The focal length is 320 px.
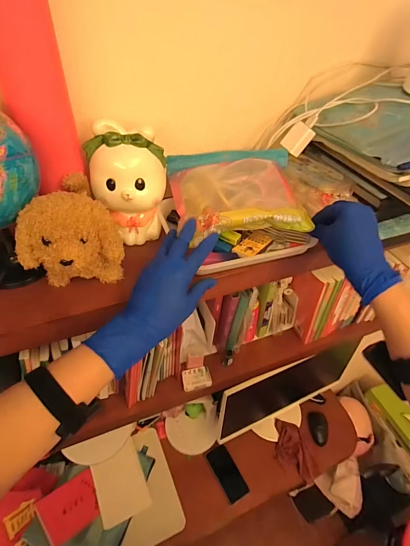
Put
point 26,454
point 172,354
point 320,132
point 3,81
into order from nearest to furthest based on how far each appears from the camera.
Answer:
point 26,454 < point 3,81 < point 320,132 < point 172,354

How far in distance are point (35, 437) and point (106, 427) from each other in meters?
0.40

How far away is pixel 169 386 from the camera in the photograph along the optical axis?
0.70 meters

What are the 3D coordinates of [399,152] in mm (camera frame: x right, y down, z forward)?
(262, -164, 433)

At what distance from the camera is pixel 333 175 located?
1.783ft

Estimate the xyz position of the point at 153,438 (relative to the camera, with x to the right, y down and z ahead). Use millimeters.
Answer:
(-170, 547, 1059)

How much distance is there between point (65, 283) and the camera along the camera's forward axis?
43.1cm

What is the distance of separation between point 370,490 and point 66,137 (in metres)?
1.77

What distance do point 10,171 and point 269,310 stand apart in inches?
22.36

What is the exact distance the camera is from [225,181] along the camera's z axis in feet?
1.65

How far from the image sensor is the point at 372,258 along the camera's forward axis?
376 mm

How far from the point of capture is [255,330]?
30.10 inches

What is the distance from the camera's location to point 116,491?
37.16 inches

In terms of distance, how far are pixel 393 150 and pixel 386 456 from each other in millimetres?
1251

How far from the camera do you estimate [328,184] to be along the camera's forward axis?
527 millimetres

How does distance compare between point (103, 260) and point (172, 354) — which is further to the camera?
point (172, 354)

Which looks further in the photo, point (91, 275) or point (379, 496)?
point (379, 496)

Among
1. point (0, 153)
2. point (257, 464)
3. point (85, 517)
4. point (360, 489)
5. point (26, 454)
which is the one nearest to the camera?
point (26, 454)

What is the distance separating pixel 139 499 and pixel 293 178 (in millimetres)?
985

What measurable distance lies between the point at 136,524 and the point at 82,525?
14.6 cm

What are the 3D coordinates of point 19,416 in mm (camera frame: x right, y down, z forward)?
(-168, 130, 290)

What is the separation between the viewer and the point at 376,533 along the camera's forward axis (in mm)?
1348

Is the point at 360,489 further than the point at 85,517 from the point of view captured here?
Yes
